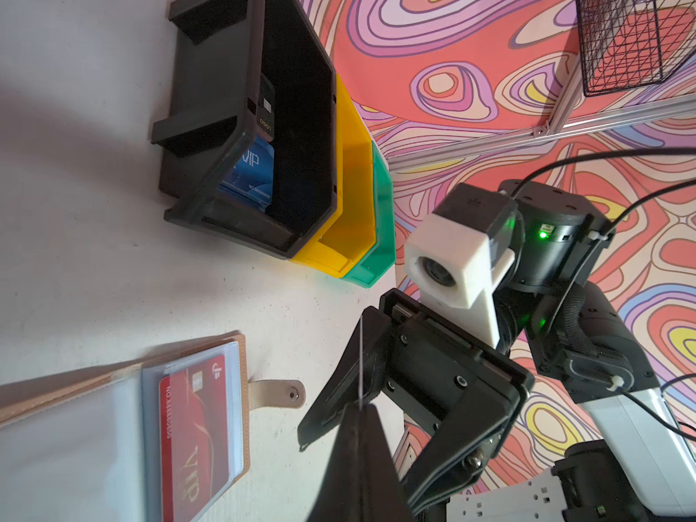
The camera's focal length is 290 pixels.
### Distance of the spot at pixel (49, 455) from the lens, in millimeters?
129 millimeters

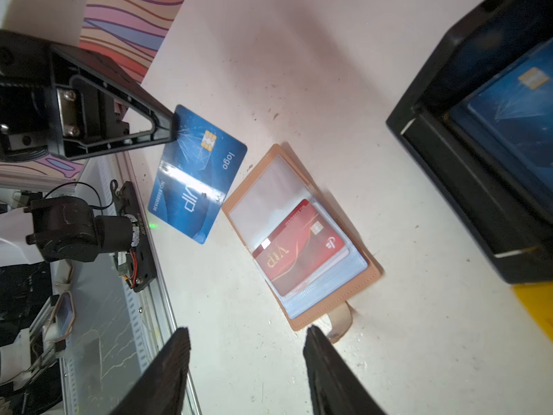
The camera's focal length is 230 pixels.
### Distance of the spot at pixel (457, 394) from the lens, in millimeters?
182 millimeters

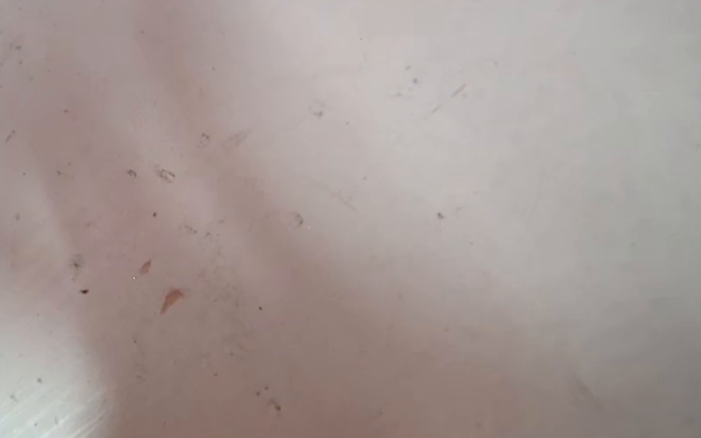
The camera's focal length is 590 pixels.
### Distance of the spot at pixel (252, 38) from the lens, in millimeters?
170 millimeters

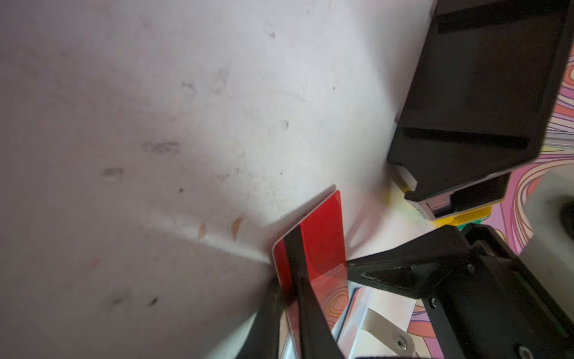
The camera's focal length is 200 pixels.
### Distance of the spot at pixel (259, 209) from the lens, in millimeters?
78 millimeters

